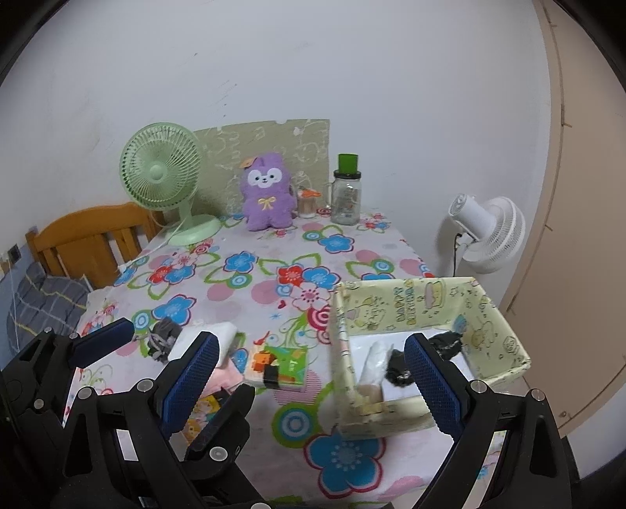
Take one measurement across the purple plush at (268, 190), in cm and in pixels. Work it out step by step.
Physical span ≈ 12.7 cm
Endpoints: (242, 193), (289, 189)
Span in pixels = √((289 - 242)² + (193 - 189)²) = 47 px
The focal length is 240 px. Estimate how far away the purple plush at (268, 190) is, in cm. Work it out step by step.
Distance = focal length × physical span / span in pixels = 240 × 12.7 / 47 = 64.9 cm
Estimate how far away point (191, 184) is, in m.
0.488
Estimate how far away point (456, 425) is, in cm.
5.6
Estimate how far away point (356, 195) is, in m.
0.601
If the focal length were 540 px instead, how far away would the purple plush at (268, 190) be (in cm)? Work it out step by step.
Distance = focal length × physical span / span in pixels = 540 × 12.7 / 47 = 145.9 cm
